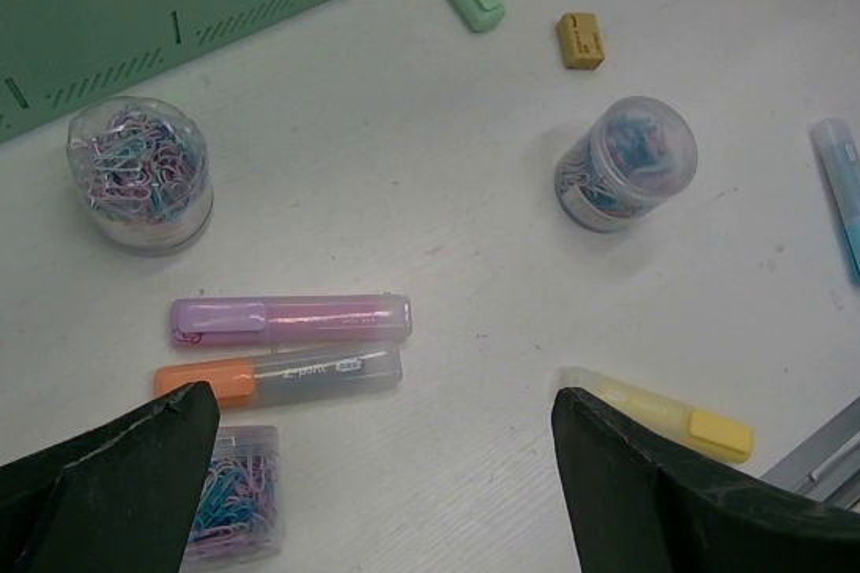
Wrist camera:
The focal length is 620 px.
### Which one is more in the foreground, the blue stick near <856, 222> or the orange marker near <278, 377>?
the orange marker

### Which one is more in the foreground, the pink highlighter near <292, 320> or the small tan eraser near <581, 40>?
the pink highlighter

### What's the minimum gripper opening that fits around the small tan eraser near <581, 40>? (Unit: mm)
27 millimeters

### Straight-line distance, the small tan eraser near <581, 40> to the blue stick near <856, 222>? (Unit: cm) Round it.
22 centimeters

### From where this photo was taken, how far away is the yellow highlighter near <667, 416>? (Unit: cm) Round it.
34 centimeters

